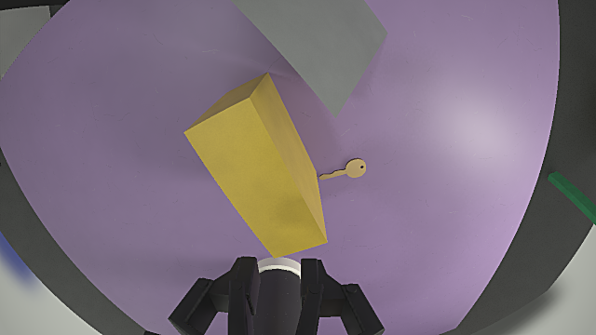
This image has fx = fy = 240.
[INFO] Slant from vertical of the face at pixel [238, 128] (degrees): 90
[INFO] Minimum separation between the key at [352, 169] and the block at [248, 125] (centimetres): 0.8
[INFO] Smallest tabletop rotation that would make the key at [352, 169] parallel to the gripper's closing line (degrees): 25
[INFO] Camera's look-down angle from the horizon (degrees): 60
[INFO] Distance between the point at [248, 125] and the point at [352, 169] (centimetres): 17.8
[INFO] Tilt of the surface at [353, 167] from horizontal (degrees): 0
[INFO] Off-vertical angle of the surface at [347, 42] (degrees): 40
